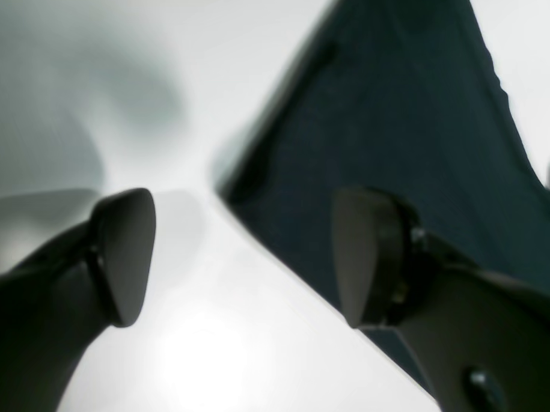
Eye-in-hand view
- Out of the surface at [419, 36] and the surface at [224, 87], which is closer in?
1. the surface at [419, 36] 2. the surface at [224, 87]
- 2. the surface at [224, 87]
- Find the distance between the surface at [224, 87] and the surface at [430, 309].
1. 1.1 inches 2. 11.3 inches 3. 5.2 inches 4. 2.4 inches
- 3. 5.2 inches
- From this vantage point, how far off is the surface at [316, 167]?
1. 4.6 inches 2. 8.0 inches 3. 2.7 inches 4. 1.6 inches
- 2. 8.0 inches
- Judging from the image, how far is the surface at [99, 358] from the surface at [419, 36]?
1. 12.1 inches 2. 26.1 inches
- 1. 12.1 inches
- which is nearer, the surface at [99, 358] or the surface at [430, 309]
1. the surface at [430, 309] 2. the surface at [99, 358]
- 1. the surface at [430, 309]
- What's the distance to the surface at [319, 91] from the camera position?
1. 2.8 inches 2. 4.7 inches 3. 8.0 inches
- 3. 8.0 inches
- Camera distance of the surface at [161, 117]?
1. 3.3 inches 2. 5.5 inches
- 2. 5.5 inches
